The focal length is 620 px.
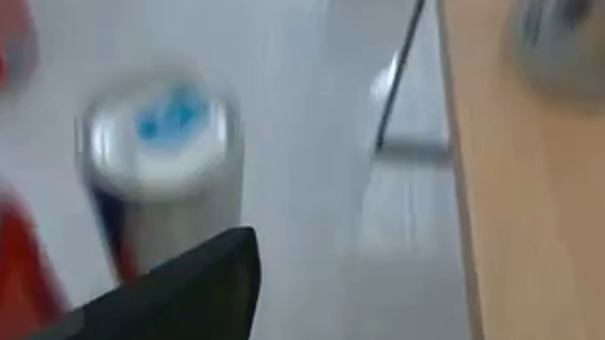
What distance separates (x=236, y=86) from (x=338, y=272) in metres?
0.143

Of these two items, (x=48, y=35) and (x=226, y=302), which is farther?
(x=48, y=35)

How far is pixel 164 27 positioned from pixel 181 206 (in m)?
0.251

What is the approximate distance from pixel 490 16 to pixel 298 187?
0.534 feet

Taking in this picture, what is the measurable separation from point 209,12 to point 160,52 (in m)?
0.050

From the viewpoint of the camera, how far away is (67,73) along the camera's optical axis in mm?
399

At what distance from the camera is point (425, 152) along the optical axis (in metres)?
0.386

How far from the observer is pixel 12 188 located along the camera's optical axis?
352 mm

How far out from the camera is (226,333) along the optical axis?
9.6cm

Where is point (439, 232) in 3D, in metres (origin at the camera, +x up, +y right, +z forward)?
(-0.037, 0.080, 0.356)

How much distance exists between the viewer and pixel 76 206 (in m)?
0.348

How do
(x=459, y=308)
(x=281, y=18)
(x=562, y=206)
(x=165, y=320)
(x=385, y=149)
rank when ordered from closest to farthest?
(x=165, y=320), (x=562, y=206), (x=459, y=308), (x=385, y=149), (x=281, y=18)

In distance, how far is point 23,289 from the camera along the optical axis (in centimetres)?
21.2

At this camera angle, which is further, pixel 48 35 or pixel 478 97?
pixel 48 35

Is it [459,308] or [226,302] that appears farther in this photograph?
[459,308]

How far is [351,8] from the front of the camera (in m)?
0.464

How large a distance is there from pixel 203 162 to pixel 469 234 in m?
0.088

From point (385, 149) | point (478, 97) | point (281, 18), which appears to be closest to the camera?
point (478, 97)

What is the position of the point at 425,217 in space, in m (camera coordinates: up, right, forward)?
(-0.028, 0.073, 0.361)

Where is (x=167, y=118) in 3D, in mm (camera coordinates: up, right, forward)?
(17, -43, 213)

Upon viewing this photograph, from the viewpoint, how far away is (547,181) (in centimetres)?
19.6

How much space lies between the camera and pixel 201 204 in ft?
0.700

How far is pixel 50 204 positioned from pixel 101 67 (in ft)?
0.321
